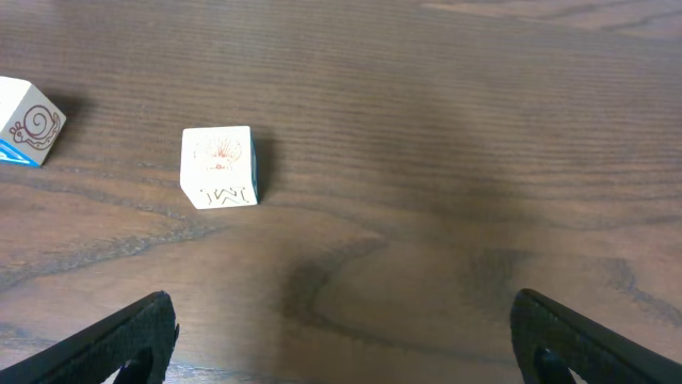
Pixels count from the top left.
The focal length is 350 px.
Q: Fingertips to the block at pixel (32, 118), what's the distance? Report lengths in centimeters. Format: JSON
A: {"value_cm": 17.1}
